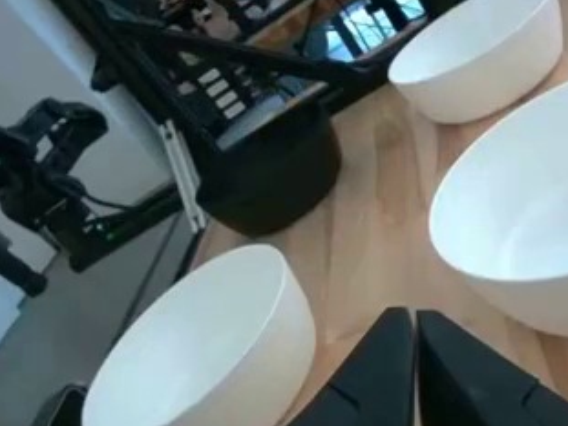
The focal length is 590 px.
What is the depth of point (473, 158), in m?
0.338
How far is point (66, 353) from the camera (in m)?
3.072
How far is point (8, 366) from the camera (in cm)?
343.8
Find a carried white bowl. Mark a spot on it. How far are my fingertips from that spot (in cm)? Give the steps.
Where the fingertips would meet: pixel (426, 331), depth ≈ 10.9 cm
Carried white bowl: pixel (479, 57), depth ≈ 44.9 cm
Ahead = object depth − fingertip depth = 44.9 − 10.9 = 34.0 cm
Right of the fingertips ≈ 7.3 cm
Down from the fingertips ≈ -15.0 cm
Straight-line distance = √(ahead² + right² + down²) = √(34.0² + 7.3² + (-15.0)²) = 37.9 cm
